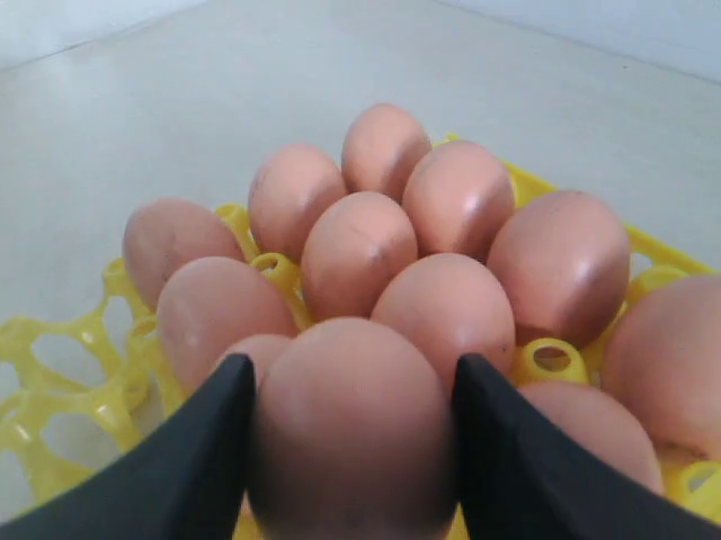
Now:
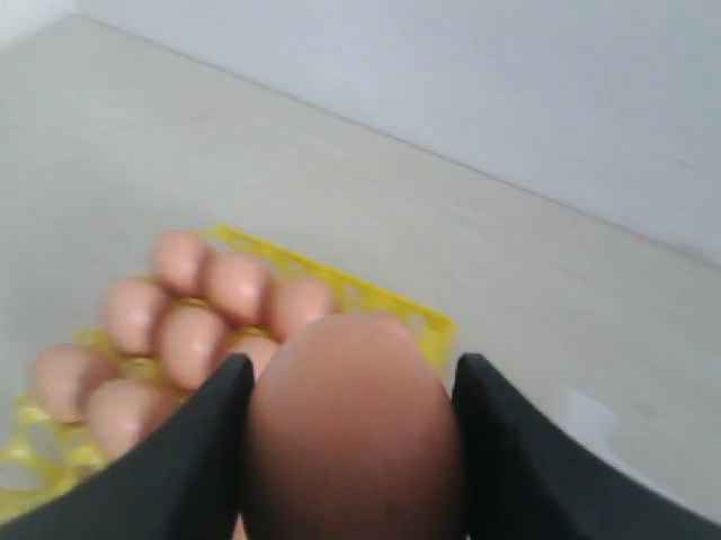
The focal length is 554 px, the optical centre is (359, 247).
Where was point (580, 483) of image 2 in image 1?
on the gripper
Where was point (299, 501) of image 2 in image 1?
moved
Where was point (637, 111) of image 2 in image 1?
out of view
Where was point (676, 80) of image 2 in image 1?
out of view
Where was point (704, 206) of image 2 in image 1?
out of view
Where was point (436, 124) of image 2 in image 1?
out of view
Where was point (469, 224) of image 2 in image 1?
out of view
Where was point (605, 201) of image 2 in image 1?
out of view
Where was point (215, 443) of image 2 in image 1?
on the gripper
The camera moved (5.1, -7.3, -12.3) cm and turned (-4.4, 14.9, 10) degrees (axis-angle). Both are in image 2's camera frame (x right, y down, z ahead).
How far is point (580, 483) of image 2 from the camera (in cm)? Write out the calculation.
In image 1: it moves with the camera, so can't triangulate
Depth ≈ 7.2 cm
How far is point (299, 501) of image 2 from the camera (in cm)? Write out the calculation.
In image 1: it moved, so can't triangulate
Depth ≈ 8.7 cm
